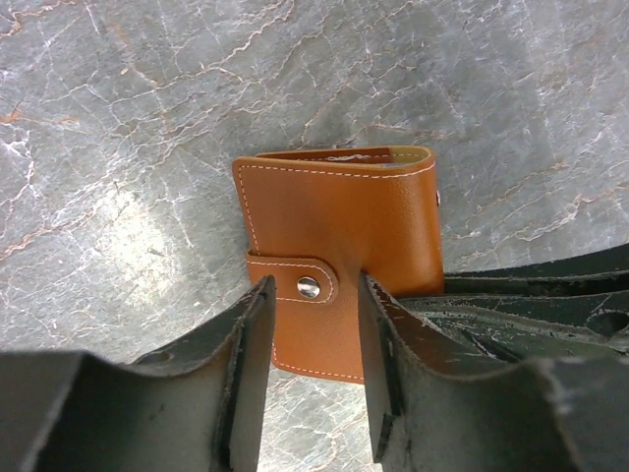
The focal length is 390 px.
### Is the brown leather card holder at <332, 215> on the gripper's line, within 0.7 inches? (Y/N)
N.

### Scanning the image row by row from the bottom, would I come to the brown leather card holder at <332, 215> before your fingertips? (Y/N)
N.

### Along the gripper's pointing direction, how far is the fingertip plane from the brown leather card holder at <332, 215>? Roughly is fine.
Roughly 1 centimetre ahead of the tips.

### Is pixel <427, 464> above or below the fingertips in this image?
In the image, pixel <427, 464> is below the fingertips.

